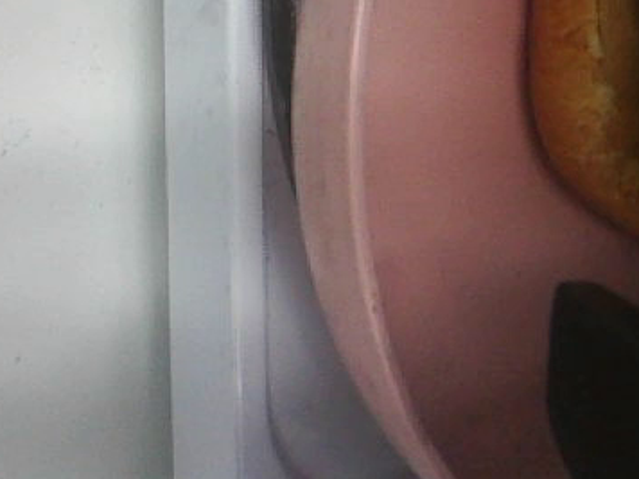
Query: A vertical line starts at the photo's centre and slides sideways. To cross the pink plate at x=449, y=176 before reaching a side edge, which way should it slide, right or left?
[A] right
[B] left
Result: [A]
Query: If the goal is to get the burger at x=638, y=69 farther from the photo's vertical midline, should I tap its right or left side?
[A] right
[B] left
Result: [B]
